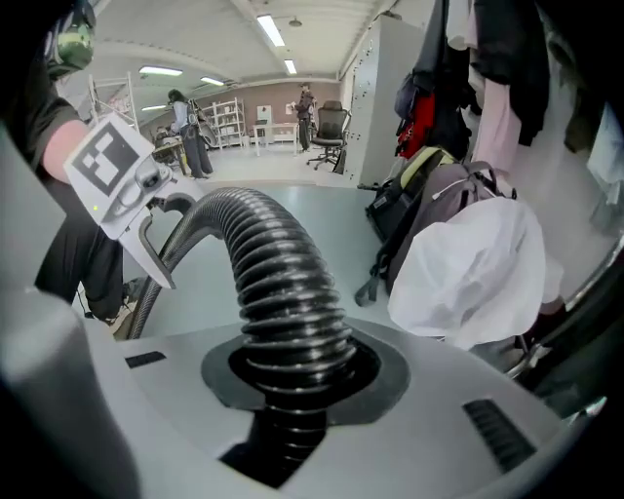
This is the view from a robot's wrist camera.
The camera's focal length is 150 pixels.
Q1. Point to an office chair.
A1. (331, 121)

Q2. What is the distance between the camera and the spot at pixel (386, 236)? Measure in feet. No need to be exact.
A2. roughly 2 feet

